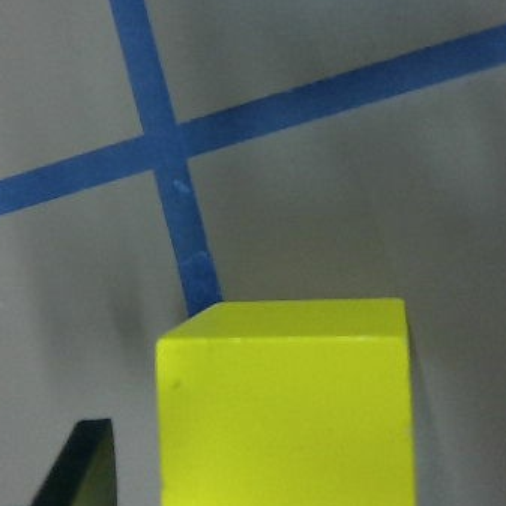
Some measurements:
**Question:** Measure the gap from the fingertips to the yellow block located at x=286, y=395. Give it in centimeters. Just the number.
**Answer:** 3.2

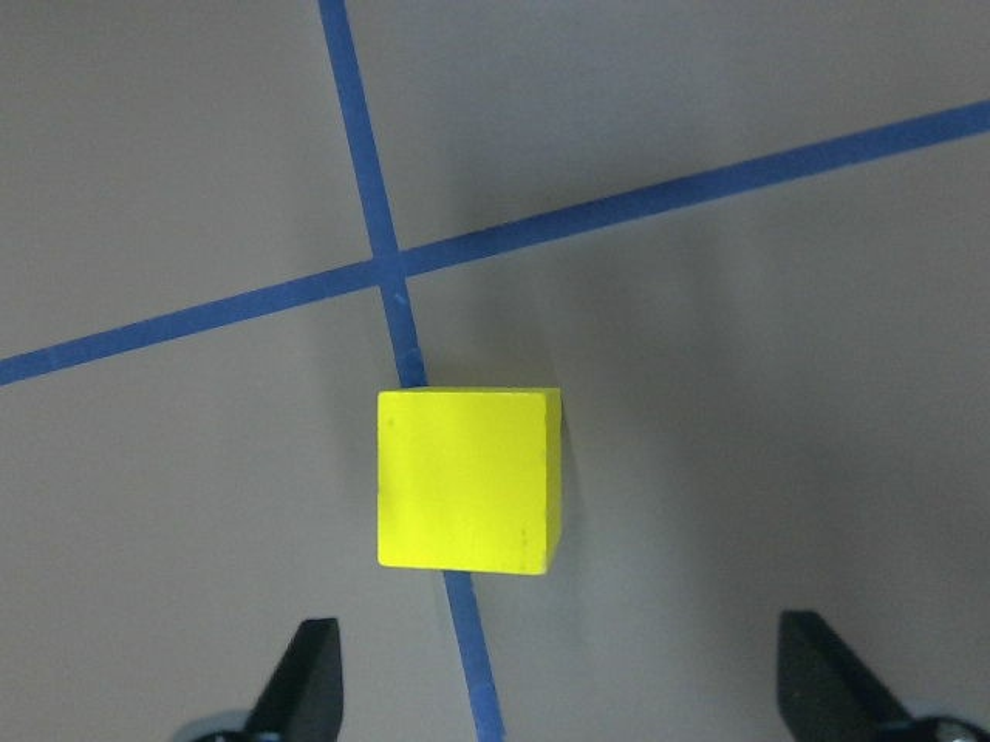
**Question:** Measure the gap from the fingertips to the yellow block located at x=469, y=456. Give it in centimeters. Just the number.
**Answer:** 5.9

